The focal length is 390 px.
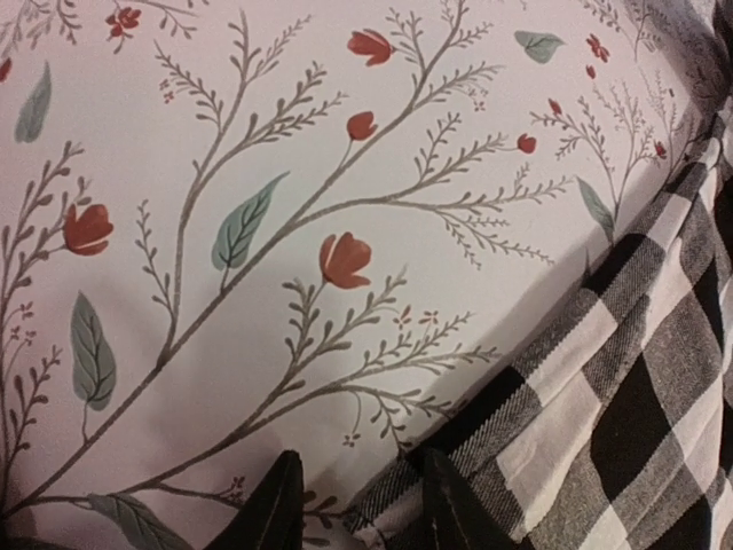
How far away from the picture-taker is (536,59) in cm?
13.7

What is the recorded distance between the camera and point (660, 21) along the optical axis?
0.18 metres

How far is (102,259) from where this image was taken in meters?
0.09

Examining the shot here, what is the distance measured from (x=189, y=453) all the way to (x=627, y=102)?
0.23 meters

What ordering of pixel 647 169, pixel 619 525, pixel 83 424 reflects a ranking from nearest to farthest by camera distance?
1. pixel 83 424
2. pixel 619 525
3. pixel 647 169

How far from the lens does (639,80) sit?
0.518 ft

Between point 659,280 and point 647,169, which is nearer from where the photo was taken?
point 659,280

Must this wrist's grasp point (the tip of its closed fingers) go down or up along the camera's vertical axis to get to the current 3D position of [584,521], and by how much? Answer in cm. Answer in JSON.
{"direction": "down", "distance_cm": 3.5}

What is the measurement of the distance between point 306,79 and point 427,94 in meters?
0.04

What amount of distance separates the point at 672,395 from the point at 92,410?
0.646 feet

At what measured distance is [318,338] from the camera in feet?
0.34

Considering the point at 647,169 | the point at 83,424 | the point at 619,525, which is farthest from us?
the point at 647,169

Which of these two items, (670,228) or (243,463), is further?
(670,228)

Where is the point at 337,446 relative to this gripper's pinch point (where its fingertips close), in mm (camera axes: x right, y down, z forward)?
(-7, -4, 6)

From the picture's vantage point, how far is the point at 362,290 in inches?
4.19

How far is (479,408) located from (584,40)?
178mm

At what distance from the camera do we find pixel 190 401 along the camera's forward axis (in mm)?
92

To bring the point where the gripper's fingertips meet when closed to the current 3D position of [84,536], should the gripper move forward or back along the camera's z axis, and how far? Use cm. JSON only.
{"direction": "back", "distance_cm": 1.7}

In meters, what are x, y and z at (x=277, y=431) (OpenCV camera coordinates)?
(-0.023, 0.043, 0.096)

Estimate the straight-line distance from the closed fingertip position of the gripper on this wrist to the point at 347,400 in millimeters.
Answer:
19

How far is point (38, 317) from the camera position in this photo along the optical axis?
0.271ft

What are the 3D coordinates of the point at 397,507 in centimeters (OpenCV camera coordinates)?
(0.9, 6.3, 9.0)

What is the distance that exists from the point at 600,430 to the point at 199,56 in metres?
0.18

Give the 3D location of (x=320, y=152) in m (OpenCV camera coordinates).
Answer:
(-0.012, -0.034, 0.108)

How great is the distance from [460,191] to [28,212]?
0.438 feet

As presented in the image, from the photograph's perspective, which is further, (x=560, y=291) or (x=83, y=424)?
(x=560, y=291)

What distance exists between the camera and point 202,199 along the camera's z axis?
0.10 metres
